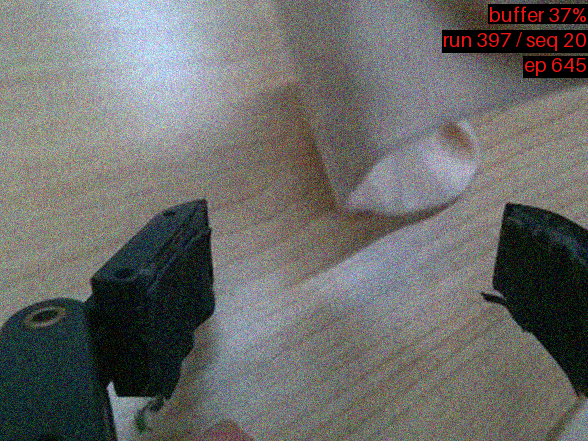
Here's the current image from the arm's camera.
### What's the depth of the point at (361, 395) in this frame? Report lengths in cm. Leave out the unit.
10.3

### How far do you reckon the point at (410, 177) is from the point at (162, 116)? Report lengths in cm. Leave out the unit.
9.3

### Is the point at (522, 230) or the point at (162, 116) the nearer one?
point at (522, 230)

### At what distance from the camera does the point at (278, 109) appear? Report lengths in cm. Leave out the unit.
15.6

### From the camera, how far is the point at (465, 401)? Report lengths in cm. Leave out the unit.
10.6

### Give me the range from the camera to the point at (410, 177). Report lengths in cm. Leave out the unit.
14.8

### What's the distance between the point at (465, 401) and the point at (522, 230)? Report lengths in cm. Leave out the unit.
5.3

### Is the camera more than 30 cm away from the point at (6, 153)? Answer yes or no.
No.

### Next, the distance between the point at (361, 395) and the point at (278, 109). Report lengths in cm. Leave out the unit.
10.7

